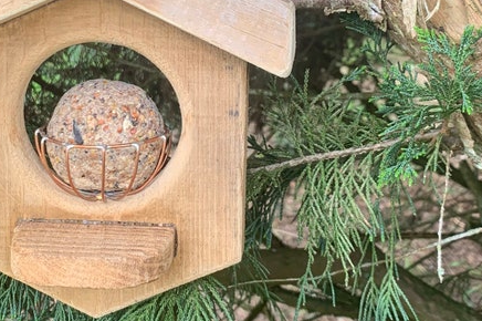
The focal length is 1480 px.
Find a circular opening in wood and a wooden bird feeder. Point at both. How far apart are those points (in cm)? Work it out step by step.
Circular opening in wood: pixel (101, 120), depth ≈ 83.4 cm
Wooden bird feeder: pixel (81, 11), depth ≈ 82.2 cm
Offset across the image ≈ 6.2 cm
Depth offset = 83.4 − 82.2 = 1.2 cm
Total distance = √(offset across the image² + depth offset²) = √(6.2² + 1.2²) = 6.3 cm
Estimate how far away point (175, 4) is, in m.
0.769
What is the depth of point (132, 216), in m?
0.855
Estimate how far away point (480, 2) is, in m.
0.853
